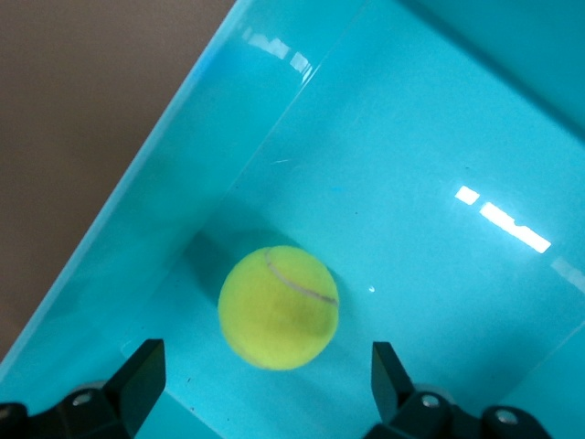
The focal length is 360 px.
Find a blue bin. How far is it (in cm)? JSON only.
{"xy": [175, 197], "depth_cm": 16.9}
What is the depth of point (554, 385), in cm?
19.8
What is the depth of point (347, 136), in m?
0.210
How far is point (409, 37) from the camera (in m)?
0.199
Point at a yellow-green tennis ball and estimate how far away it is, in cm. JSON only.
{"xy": [279, 307], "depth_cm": 19.0}
